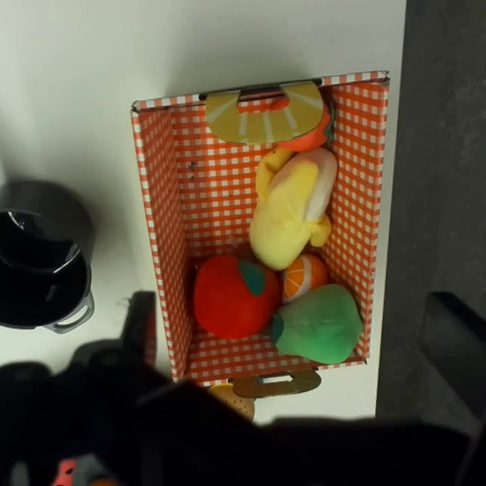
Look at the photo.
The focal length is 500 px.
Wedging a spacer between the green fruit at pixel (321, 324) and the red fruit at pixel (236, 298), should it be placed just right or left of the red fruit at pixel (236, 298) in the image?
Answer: right
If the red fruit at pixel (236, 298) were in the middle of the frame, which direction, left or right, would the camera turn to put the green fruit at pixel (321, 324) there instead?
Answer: right
